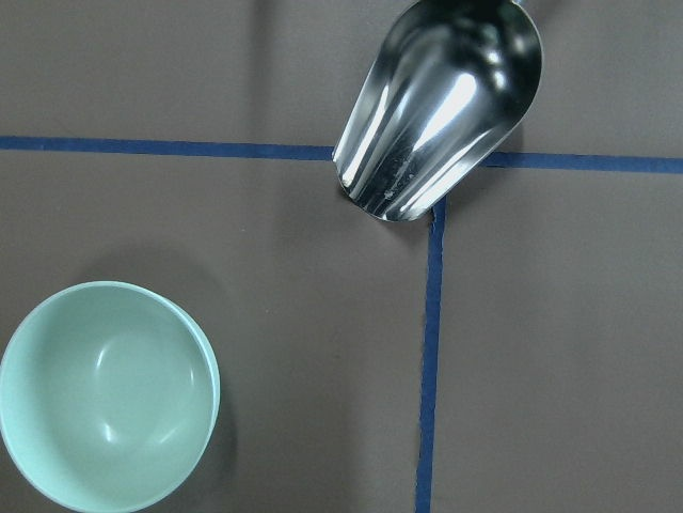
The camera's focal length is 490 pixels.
Estimate the camera's range to the spot at [580, 350]. Round it. Tell me briefly.
Maybe 13in.
Give me the range from the camera to the spot at [58, 412]. Round it. Answer in a sentence.
It's roughly 13in from the lens.
Based on this photo, what's the distance between the spot at [580, 350] and the spot at [74, 415]? Round it. Tell me briefly.
Approximately 14in.
Give me the depth of the spot at [587, 186]. Round it. Answer in a sentence.
It's roughly 13in from the lens.
Please tell me the depth of the spot at [578, 377] as seen from the camera. Round it. Tell me briefly.
About 13in.
how far between the spot at [58, 412] and the spot at [350, 480]
Round it. Tell me briefly.
Somewhere around 8in.
Looking at this photo, what's the depth of the spot at [231, 182]? Round it. Tell me briefly.
Close to 14in.
